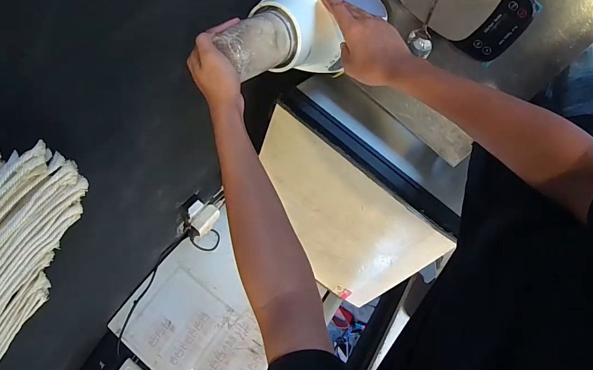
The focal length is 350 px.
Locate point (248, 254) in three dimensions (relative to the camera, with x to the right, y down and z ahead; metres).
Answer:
(-0.054, 0.073, 0.369)

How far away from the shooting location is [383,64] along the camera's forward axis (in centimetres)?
38.9

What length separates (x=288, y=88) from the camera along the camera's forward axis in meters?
0.75

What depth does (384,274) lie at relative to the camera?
88.8 cm

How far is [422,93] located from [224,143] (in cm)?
23.8

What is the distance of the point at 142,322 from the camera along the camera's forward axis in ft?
2.97

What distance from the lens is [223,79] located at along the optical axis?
404mm

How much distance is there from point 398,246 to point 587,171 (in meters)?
0.60

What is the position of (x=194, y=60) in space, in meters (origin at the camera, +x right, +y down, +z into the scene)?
(-0.144, -0.157, 0.426)

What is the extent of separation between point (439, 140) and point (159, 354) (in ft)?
3.08

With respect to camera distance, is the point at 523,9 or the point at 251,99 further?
the point at 251,99

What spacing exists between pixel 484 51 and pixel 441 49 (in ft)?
0.24

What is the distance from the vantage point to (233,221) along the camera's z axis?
1.282 ft

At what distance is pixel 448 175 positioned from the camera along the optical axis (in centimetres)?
73.2

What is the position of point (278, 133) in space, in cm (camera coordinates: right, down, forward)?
(-4.3, -11.4, 78.0)

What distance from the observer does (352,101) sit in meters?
0.77

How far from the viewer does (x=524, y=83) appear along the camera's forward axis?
1.518ft

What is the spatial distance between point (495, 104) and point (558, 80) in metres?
0.29

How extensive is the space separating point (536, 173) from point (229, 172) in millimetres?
330
